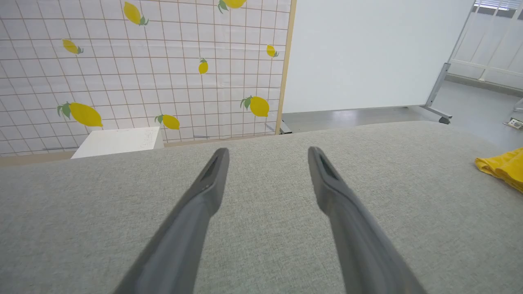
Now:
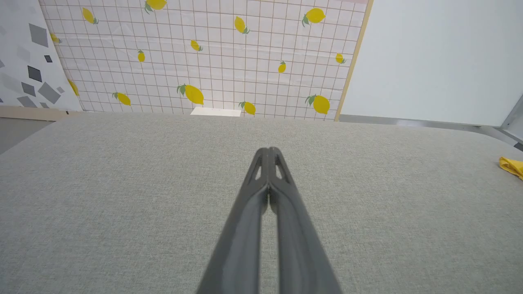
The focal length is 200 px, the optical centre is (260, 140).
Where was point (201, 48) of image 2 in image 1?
[81, 49]
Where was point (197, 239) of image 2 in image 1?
out of view
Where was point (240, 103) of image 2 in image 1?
[156, 118]
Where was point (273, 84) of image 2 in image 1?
[195, 89]
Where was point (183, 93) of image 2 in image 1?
[68, 115]
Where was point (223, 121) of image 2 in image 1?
[77, 176]
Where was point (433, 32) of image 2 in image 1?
[360, 18]
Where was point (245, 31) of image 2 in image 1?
[142, 21]
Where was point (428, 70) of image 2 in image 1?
[359, 57]
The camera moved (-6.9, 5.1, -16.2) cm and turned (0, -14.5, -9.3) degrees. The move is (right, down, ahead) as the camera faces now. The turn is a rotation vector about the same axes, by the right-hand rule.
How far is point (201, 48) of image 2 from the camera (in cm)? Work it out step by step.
Same point in image 1: (81, 49)
Lens distortion: too large to triangulate
Depth by eye: about 81.3 cm
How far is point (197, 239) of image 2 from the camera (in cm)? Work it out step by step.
Same point in image 1: out of view, so can't triangulate
Depth by eye: about 20.2 cm
